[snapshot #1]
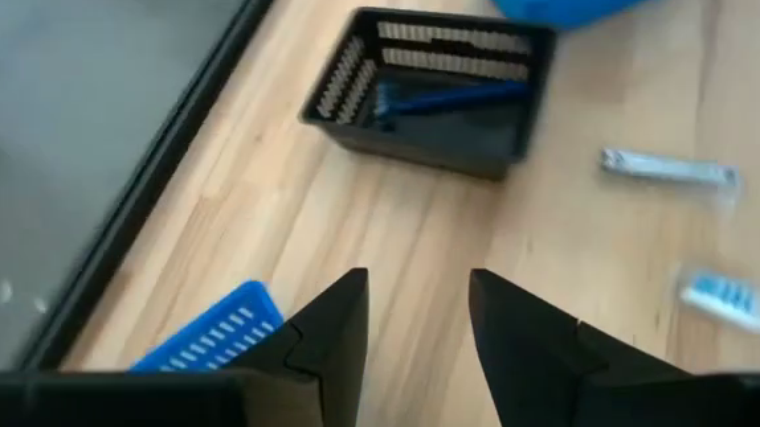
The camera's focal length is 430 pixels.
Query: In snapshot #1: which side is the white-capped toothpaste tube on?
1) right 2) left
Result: 1
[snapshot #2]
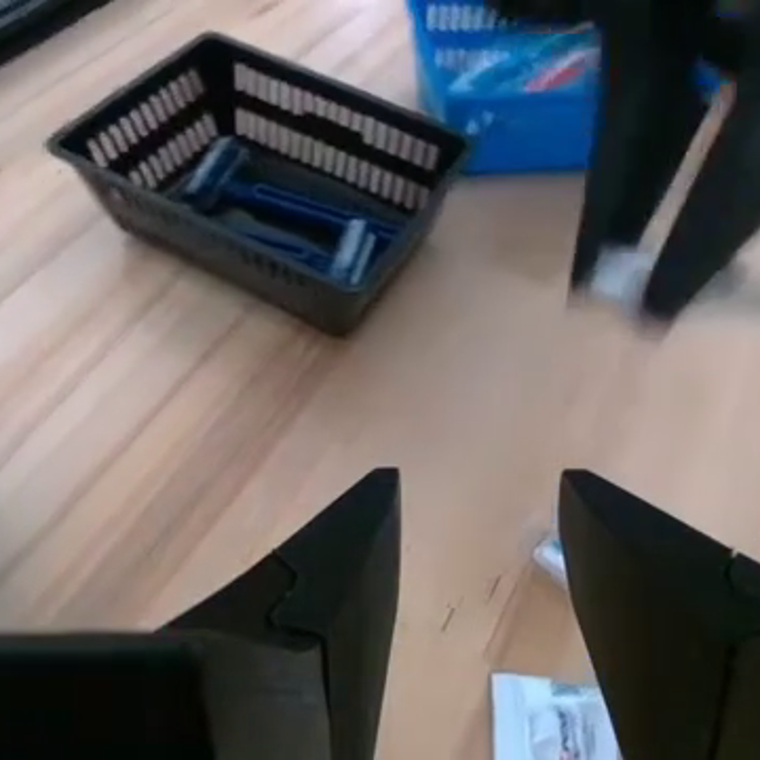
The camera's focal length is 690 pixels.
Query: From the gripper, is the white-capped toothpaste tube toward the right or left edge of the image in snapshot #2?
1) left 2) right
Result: 2
